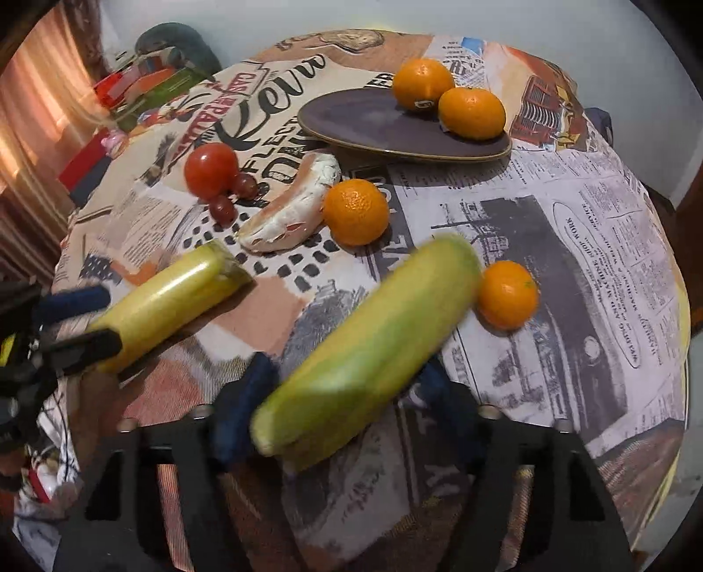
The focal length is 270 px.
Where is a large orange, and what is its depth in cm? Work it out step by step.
Position in the image: (355, 209)
Edges: (340, 182), (372, 241)
Apparent span = √((372 − 340)² + (241 − 182)²) = 67 px
Actual span ≈ 3.6 cm
Distance from the camera = focal length × actual span / apparent span = 270 × 3.6 / 67 = 14.5 cm
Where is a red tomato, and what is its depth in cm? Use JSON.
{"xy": [211, 169], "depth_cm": 18.0}
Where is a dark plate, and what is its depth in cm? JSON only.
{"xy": [364, 118], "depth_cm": 22.9}
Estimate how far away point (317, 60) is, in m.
0.310
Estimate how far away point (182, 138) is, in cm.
26.4
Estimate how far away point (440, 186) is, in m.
0.169
